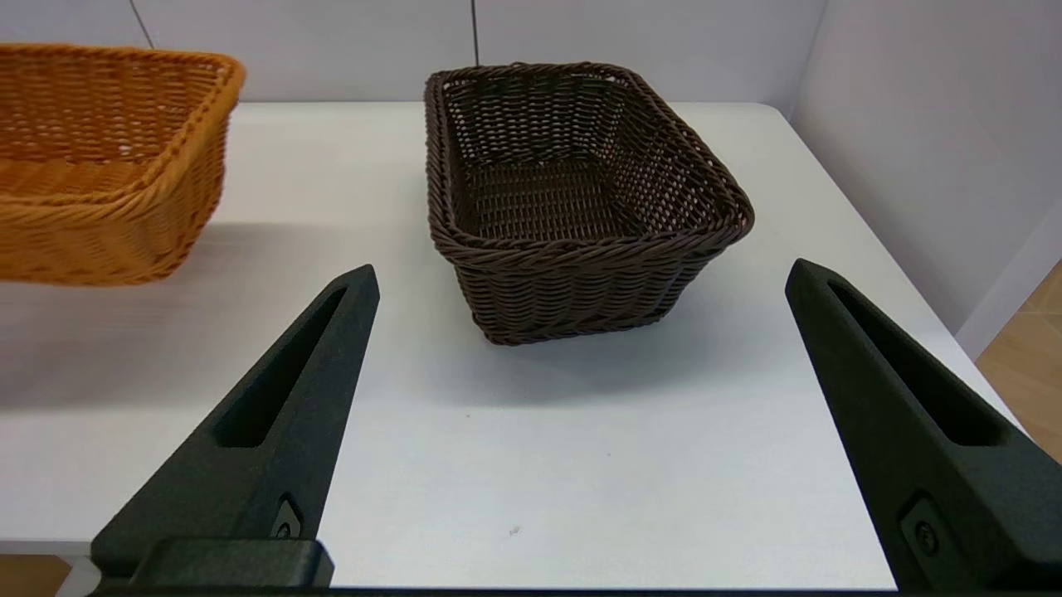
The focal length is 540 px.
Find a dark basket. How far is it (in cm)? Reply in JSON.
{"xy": [587, 204], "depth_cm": 48.7}
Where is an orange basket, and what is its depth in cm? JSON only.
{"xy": [112, 110], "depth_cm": 42.9}
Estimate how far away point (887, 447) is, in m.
0.085
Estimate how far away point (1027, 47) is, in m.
0.348
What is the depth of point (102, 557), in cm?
6.1
